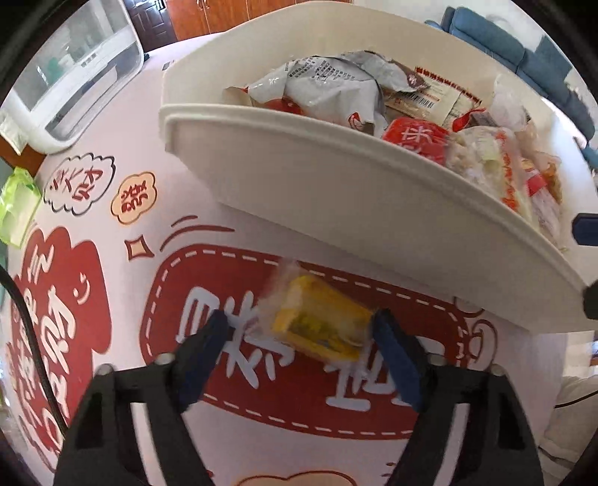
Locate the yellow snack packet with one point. (321, 318)
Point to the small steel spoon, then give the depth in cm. I don't see the small steel spoon anywhere in the frame.
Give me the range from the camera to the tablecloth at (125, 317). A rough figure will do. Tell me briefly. 12 centimetres or so.
